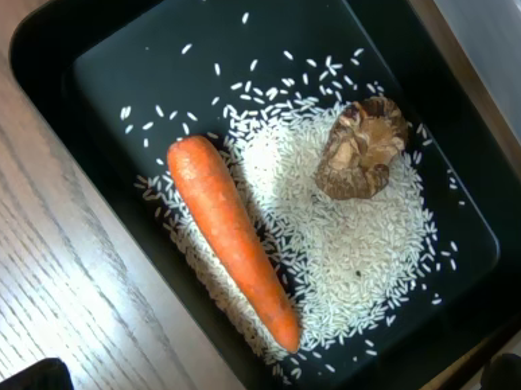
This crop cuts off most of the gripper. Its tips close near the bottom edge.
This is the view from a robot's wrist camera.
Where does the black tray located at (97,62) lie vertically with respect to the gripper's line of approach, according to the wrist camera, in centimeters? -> up: 4.7cm
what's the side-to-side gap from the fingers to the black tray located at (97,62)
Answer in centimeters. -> left: 10.3cm
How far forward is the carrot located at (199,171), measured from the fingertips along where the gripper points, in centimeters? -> approximately 14.5cm
